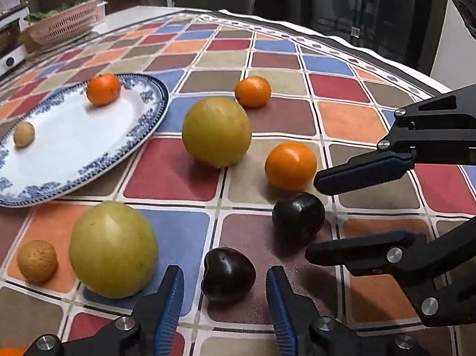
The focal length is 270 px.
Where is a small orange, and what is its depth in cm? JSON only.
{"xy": [290, 164], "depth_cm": 16.1}
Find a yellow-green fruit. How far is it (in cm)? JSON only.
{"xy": [113, 252], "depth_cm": 11.5}
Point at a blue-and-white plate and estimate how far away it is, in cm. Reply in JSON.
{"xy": [81, 140], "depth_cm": 23.3}
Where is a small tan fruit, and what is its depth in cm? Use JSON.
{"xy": [37, 260], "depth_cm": 13.1}
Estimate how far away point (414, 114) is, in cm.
12.1
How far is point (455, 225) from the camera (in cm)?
14.9
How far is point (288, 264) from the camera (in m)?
0.145
